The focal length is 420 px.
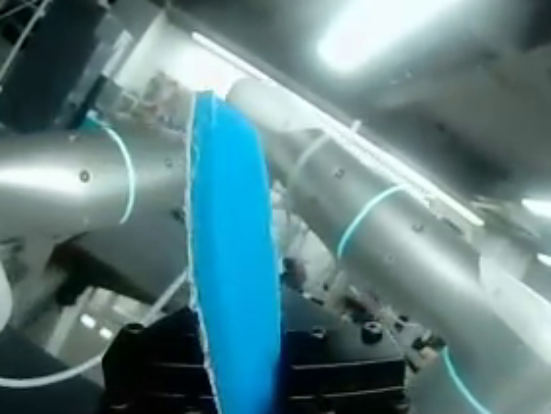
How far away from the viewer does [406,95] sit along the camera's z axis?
3.30 m

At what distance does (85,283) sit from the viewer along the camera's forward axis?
127.2cm

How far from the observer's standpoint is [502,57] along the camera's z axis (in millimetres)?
2232

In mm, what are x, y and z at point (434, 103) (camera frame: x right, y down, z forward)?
(1330, -819, 3191)

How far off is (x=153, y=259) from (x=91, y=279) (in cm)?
39.3

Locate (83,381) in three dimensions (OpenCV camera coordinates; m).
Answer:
(-0.365, 0.359, 0.706)

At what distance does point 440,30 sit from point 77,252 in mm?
2408

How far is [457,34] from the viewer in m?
2.30

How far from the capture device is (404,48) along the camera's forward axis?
273.3 cm

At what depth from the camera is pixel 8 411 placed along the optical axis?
501 mm

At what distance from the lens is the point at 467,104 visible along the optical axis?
293.9 cm

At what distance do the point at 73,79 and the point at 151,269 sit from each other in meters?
1.05

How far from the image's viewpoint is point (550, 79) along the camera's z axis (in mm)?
2124

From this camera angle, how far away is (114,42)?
2.04 meters

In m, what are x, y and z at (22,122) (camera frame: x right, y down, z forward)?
(-1.269, -0.381, 1.774)
